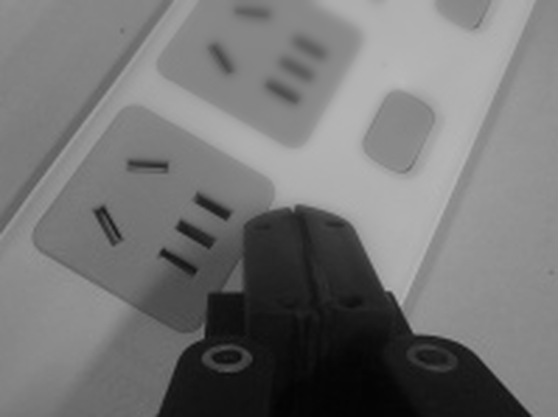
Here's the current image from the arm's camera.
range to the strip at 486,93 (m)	0.139
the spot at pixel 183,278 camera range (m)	0.110
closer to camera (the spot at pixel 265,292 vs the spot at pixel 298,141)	spot at pixel 265,292
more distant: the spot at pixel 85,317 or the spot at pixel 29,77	spot at pixel 29,77
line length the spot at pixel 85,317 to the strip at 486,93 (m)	0.098
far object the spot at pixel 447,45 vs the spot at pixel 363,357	spot at pixel 447,45
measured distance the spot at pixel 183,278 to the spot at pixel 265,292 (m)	0.034
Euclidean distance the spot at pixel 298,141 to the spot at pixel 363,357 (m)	0.057
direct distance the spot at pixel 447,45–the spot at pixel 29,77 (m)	0.101
